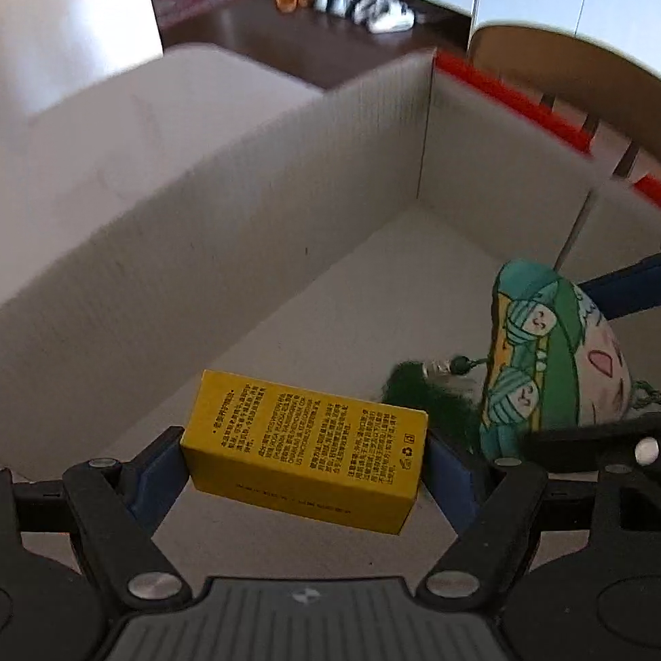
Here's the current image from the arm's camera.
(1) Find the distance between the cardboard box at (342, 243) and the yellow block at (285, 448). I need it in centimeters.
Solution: roughly 16.6 centimeters
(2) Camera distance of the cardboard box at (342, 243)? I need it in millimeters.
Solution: roughly 277 millimeters
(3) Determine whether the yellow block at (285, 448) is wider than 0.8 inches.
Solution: yep
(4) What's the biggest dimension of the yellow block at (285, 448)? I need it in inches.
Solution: roughly 2.5 inches
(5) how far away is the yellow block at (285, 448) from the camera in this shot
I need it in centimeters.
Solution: roughly 13.0 centimeters
